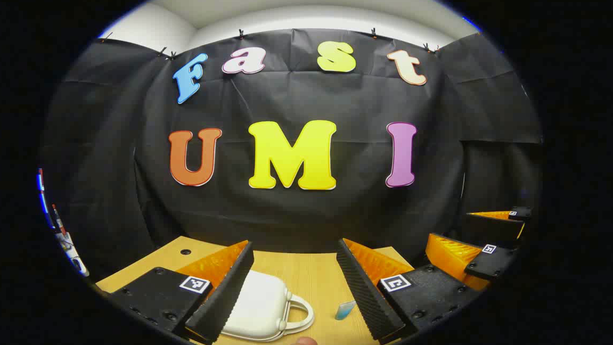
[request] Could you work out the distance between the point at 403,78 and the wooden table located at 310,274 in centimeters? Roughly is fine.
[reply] 102 centimetres
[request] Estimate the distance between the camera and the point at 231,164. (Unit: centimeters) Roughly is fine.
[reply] 63 centimetres
